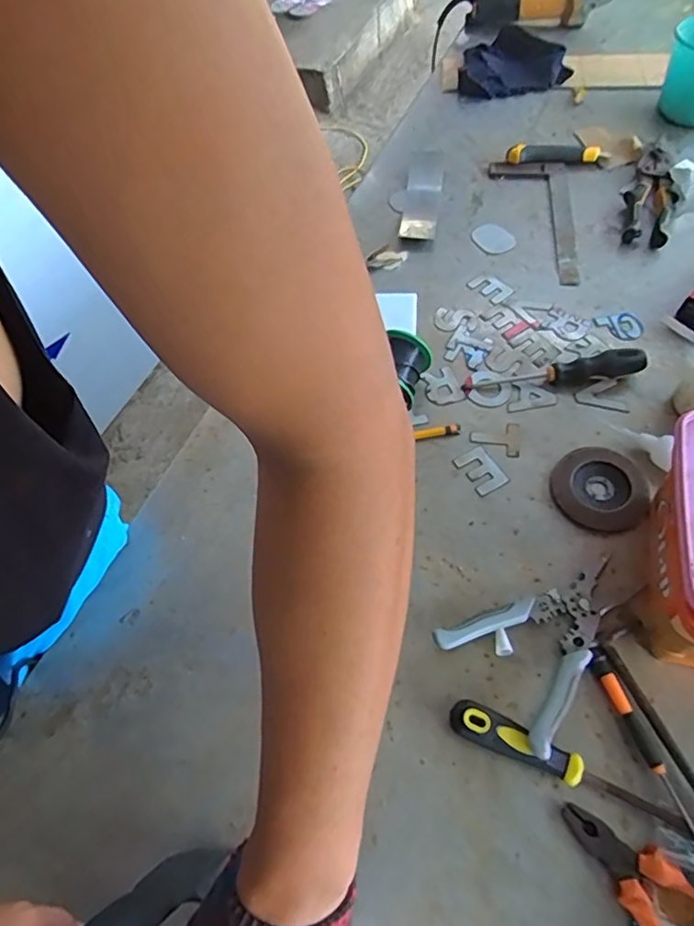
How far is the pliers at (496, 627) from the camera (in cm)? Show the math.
Opposite edges: (433, 637), (608, 562)
Physical span across the view ~ 17.1 cm
Span in pixels = sqrt((608 - 433)**2 + (637 - 562)**2) = 190 px
Focal length ~ 580 px
Depth = focal length * physical span / span in pixels = 580 * 17.1 / 190 = 52.2 cm
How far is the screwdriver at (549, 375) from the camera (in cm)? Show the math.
Opposite edges: (463, 392), (647, 356)
Physical span across the view ~ 21.5 cm
Span in pixels = sqrt((647 - 463)**2 + (392 - 356)**2) = 187 px
Depth = focal length * physical span / span in pixels = 580 * 21.5 / 187 = 66.7 cm
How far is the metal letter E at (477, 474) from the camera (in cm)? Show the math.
Opposite edges: (465, 453), (496, 491)
Physical span across the view ~ 5.2 cm
Span in pixels = sqrt((496 - 465)**2 + (491 - 453)**2) = 49 px
Depth = focal length * physical span / span in pixels = 580 * 5.2 / 49 = 61.6 cm
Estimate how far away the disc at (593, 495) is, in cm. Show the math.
Opposite edges: (548, 489), (649, 489)
Physical span across the view ~ 10.4 cm
Span in pixels = 649 - 548 = 101 px
Depth = focal length * physical span / span in pixels = 580 * 10.4 / 101 = 59.7 cm
